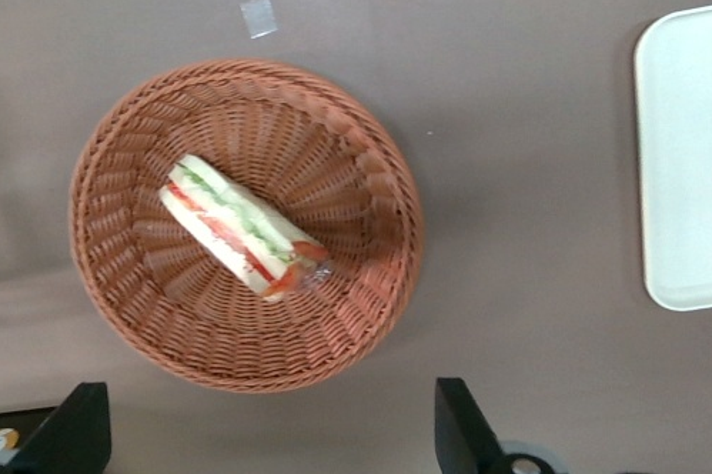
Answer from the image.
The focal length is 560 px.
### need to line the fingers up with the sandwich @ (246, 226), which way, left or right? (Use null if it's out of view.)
Left

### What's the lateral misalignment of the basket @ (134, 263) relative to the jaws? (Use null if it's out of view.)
Left: 14.5 centimeters

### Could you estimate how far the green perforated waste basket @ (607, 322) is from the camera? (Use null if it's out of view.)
null

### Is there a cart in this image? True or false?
False

